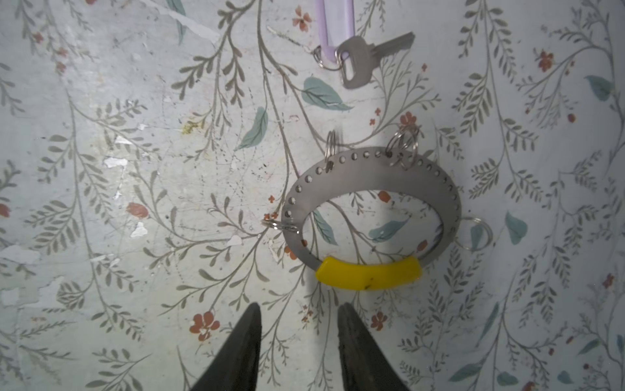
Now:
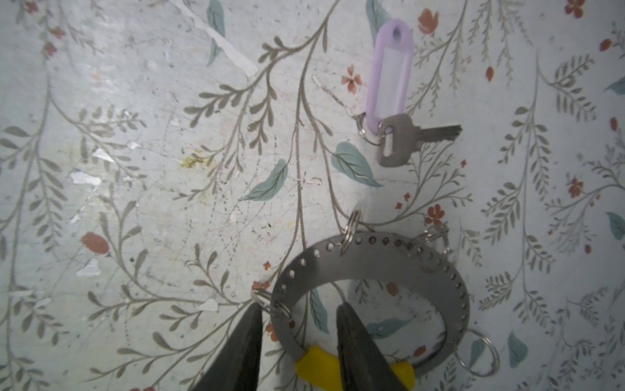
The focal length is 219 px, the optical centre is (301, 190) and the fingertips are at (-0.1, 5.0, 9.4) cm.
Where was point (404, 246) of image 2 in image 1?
[384, 155]
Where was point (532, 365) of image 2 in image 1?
[534, 238]
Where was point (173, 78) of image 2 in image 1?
[156, 63]
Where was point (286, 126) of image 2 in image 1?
[256, 77]
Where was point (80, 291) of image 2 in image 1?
[137, 248]
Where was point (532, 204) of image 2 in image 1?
[502, 89]
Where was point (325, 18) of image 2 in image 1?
out of view
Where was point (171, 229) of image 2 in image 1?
[189, 186]
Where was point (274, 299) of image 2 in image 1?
[284, 225]
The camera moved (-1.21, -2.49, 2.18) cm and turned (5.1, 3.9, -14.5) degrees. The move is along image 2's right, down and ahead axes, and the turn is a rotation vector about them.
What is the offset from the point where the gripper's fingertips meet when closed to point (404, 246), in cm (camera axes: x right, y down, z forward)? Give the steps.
Same point in image 1: (384, 155)
Lens distortion: small, but non-square pixels can throw off triangulation
Estimated depth ≈ 12.5 cm
Right of the camera ≈ 5.9 cm
Down from the camera ≈ 3.0 cm
Offset = (right, down, depth) - fingertips = (5.9, 3.0, 12.5) - (-0.1, 5.0, 9.4) = (6.0, -2.0, 3.1) cm
Between the fingers? no
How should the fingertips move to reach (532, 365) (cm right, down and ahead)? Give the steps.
Same point in image 1: (534, 238)
Lens distortion: small, but non-square pixels can throw off triangulation
Estimated depth ≈ 17.0 cm
Right of the camera ≈ 18.0 cm
Down from the camera ≈ 12.7 cm
Offset = (right, down, depth) - fingertips = (18.0, 12.7, 17.0) - (-0.1, 5.0, 9.4) = (18.1, 7.7, 7.6) cm
Between the fingers? no
